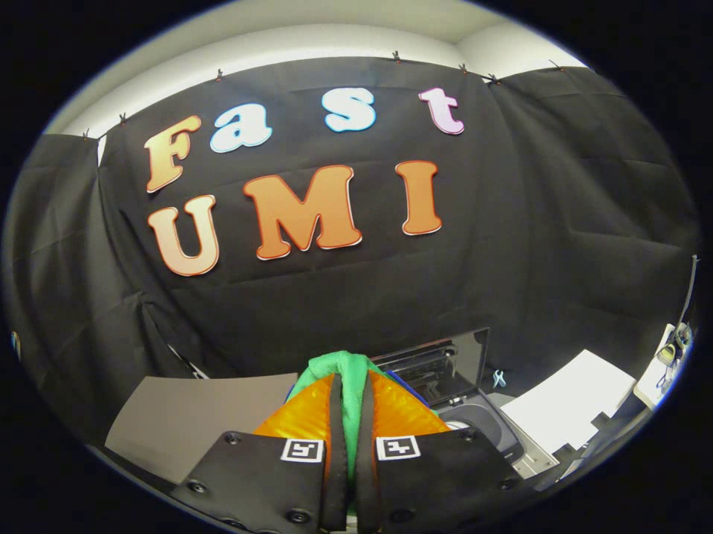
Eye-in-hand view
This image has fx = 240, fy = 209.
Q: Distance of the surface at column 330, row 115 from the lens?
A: 73.7 centimetres
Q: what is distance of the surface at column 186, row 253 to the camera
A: 72.5 centimetres
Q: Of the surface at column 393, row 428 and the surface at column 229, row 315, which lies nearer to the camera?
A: the surface at column 393, row 428
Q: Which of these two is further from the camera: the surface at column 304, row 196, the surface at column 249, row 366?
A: the surface at column 249, row 366
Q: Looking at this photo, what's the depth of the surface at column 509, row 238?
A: 104.1 centimetres
